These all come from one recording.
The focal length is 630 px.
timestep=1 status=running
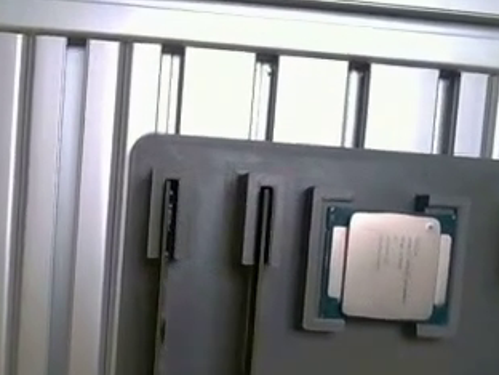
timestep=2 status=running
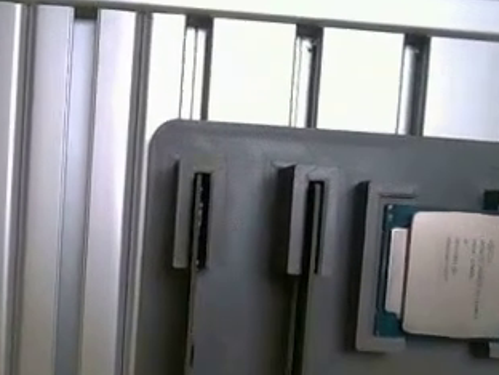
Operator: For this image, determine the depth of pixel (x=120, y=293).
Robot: 221 mm
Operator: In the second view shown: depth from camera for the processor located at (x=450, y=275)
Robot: 220 mm
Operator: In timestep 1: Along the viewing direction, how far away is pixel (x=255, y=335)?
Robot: 242 mm
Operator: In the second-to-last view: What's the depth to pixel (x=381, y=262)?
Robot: 258 mm
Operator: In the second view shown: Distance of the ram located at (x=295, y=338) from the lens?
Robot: 212 mm
